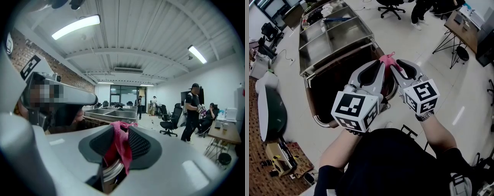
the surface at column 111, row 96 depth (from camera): 5.35 m
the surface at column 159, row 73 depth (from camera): 3.38 m
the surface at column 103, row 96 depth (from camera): 5.31 m
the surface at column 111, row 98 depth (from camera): 5.35 m
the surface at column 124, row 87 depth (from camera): 5.39 m
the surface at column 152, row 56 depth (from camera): 2.06 m
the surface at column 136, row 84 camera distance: 5.11 m
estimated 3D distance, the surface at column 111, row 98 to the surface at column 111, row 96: 0.11 m
